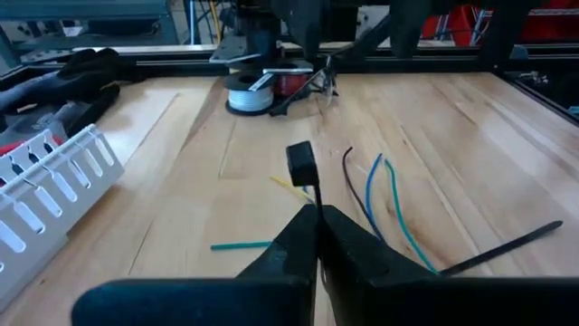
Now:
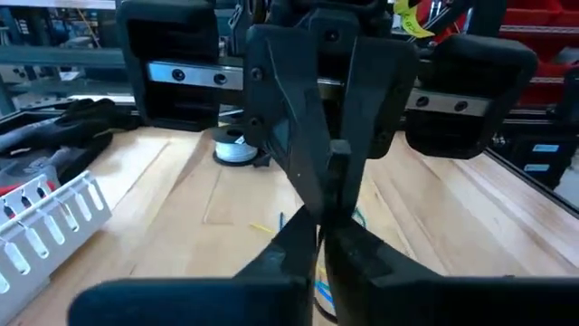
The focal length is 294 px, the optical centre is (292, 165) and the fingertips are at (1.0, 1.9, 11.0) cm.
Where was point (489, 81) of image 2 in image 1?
out of view
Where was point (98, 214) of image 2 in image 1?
[109, 169]
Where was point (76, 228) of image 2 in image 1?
[88, 185]
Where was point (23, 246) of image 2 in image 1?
[35, 205]
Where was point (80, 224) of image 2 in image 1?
[91, 180]
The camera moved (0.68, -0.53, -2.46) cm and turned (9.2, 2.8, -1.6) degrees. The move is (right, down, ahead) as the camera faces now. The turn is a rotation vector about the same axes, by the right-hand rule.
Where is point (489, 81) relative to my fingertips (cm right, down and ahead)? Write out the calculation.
In image 1: out of view, so can't triangulate
Estimated depth ≈ 14.1 cm
Right of the camera ≈ 9.6 cm
Down from the camera ≈ -4.1 cm
From the fingertips = (right, down, depth) − fingertips = (9.6, -4.1, 14.1) − (1.0, 1.9, 11.0) = (8.6, -6.0, 3.1) cm
Is that point where the fingertips would close? no
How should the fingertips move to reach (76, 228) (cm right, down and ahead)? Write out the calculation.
In image 1: (88, 185)
Lens distortion: small
Without the rotation = (88, 185) rotated by (-9.2, -2.8, 1.6) degrees = (60, 229)
Disparity in x = 60 − 76 = -16 px
Pixels from centre = 60 − 292 = -232 px
Depth = (focal length × move right − pixels from centre × move ahead) / disparity = (294 × 0.68 − (-232) × (-2.46)) / (-16) = (199.92 − 570.72) / (-16) = -370.8 / (-16) = 23.2 cm
Right of the camera ≈ -17.3 cm
Down from the camera ≈ 5.0 cm
From the fingertips = (right, down, depth) − fingertips = (-17.3, 5.0, 23.2) − (1.0, 1.9, 11.0) = (-18.3, 3.1, 12.2) cm
Is that point where the fingertips would close? no
